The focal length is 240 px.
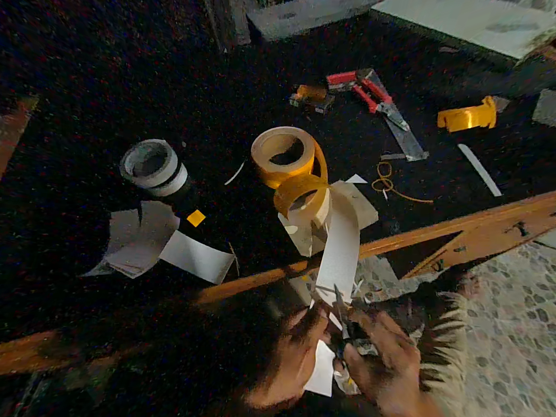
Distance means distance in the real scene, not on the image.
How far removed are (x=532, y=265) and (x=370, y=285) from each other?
0.746 metres

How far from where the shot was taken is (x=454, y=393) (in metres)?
0.597

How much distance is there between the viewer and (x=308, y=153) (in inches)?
16.94

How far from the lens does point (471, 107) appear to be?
466 mm

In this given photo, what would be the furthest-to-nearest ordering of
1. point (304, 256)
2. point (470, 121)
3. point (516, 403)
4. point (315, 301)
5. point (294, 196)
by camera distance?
1. point (516, 403)
2. point (470, 121)
3. point (294, 196)
4. point (304, 256)
5. point (315, 301)

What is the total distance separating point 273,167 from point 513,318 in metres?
1.224

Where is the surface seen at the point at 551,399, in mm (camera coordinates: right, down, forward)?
(967, 678, 832)

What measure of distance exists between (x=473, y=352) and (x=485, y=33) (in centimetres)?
108.2

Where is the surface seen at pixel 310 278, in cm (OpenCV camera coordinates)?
(4.9, 10.6, 35.5)

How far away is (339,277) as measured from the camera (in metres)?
0.334

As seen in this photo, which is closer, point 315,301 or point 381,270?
point 315,301

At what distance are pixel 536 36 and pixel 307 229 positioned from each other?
781 mm

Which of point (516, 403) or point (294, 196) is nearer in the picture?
point (294, 196)

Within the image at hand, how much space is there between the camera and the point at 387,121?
502 millimetres

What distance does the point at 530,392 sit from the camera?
0.842 meters

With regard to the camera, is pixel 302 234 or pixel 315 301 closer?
pixel 315 301

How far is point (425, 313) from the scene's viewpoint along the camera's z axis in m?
0.975

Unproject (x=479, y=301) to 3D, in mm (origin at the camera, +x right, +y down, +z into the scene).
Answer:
(844, 391, 984)

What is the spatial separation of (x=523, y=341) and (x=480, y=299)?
195 mm

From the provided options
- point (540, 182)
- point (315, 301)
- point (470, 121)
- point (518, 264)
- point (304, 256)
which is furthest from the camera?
point (518, 264)

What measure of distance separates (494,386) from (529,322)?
317 mm

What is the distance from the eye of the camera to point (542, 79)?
50.9cm

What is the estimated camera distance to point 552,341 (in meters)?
0.914
